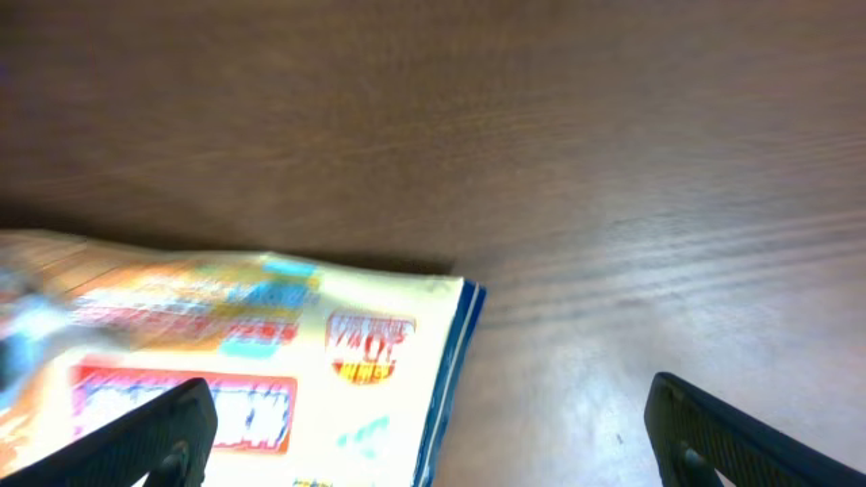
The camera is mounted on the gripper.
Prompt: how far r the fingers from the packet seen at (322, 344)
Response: 4.2 in

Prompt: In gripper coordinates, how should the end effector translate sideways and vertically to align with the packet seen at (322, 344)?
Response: left: 1.9 in / down: 2.0 in

